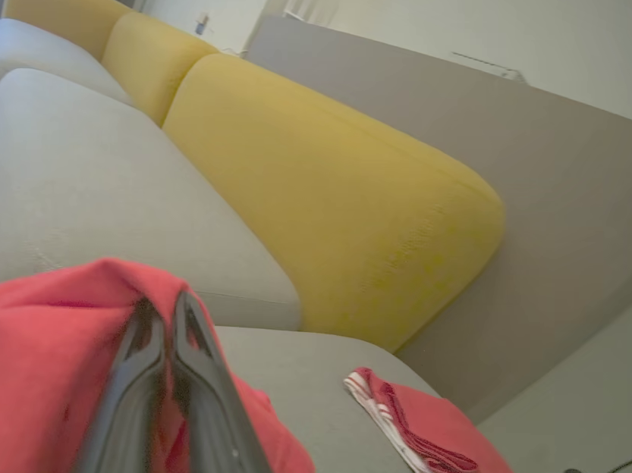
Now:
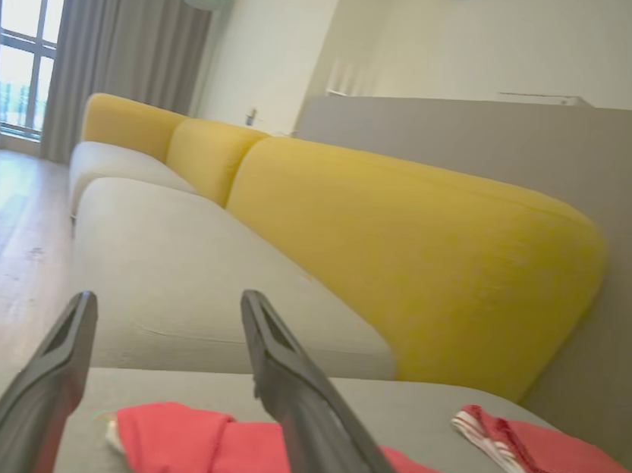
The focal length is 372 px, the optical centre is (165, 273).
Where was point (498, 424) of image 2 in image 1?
[384, 387]
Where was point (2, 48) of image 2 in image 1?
out of view
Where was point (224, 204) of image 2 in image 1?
[160, 121]
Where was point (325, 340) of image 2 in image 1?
[242, 287]
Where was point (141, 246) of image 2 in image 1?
[59, 164]
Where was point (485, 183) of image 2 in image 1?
[418, 146]
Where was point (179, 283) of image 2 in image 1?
[98, 214]
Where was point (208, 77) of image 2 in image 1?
out of view
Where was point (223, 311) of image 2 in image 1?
[141, 252]
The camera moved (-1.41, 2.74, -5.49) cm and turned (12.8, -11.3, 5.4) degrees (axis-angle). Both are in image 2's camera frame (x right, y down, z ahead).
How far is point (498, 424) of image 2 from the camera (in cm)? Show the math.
In image 1: (384, 387)
Lens distortion: too large to triangulate
Depth ≈ 39.0 cm
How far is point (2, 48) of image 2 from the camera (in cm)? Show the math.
In image 1: out of view, so can't triangulate
Depth ≈ 302.0 cm
